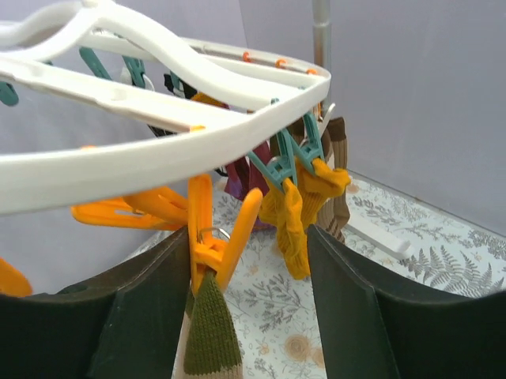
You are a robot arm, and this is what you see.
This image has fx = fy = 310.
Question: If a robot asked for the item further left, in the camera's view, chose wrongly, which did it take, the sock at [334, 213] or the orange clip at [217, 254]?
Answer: the sock

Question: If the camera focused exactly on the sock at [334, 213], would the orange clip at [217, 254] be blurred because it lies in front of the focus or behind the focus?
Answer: in front of the focus

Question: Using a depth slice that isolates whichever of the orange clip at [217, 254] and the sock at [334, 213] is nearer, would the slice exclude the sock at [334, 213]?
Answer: yes

